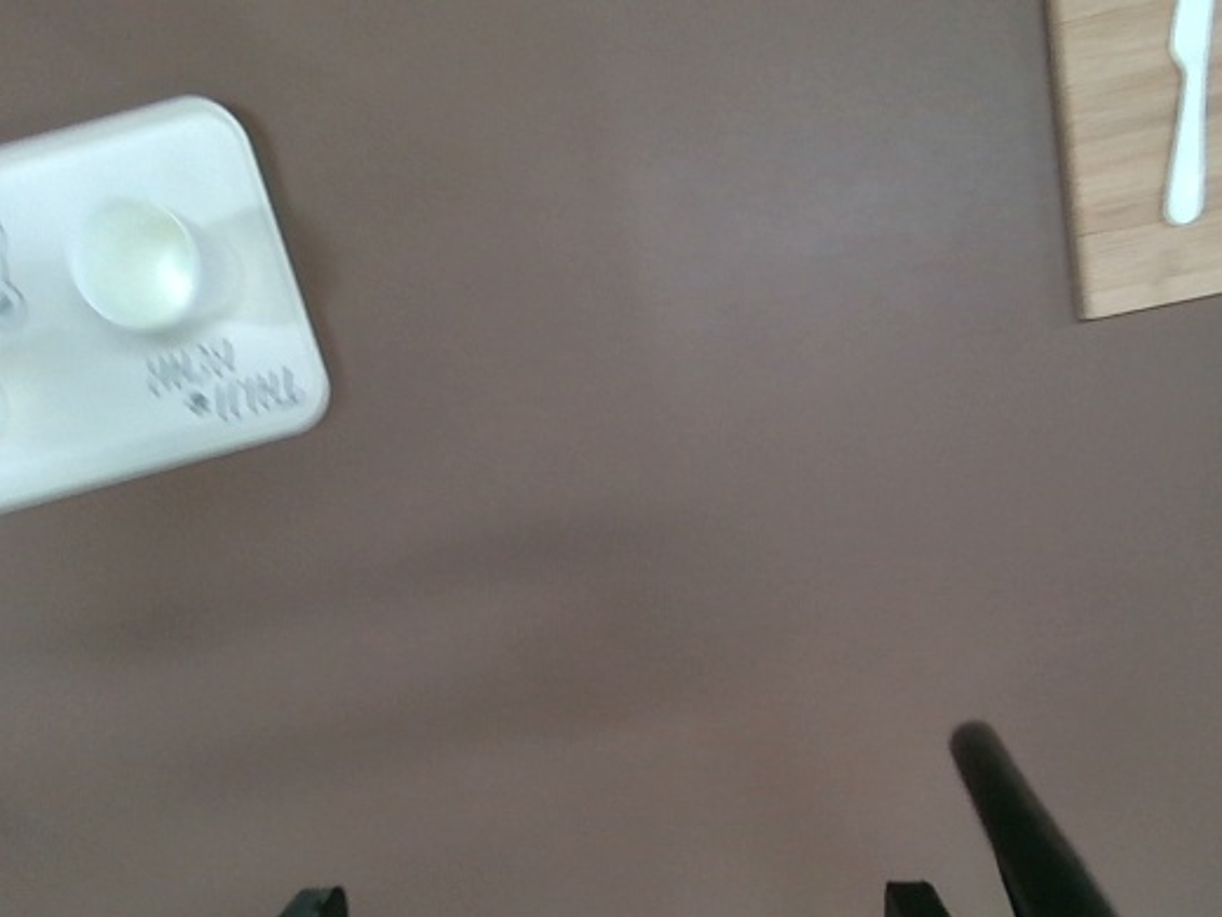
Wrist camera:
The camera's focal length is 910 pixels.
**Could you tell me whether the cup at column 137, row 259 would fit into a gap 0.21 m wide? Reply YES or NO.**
YES

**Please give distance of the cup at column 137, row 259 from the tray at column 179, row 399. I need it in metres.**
About 0.10 m

